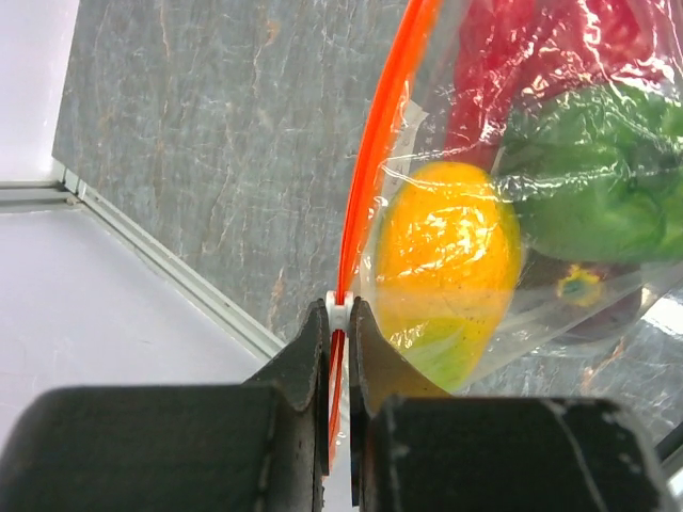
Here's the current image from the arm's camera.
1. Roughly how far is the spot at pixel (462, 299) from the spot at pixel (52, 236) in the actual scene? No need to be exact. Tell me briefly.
It's about 0.56 metres.
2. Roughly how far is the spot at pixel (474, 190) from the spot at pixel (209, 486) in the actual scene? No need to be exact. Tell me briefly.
It's about 0.17 metres.
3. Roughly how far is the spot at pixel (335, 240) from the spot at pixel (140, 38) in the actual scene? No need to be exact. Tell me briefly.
It's about 0.31 metres.
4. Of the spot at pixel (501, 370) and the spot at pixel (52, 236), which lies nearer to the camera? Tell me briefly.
Should be the spot at pixel (501, 370).
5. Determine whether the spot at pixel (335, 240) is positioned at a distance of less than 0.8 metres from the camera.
Yep.
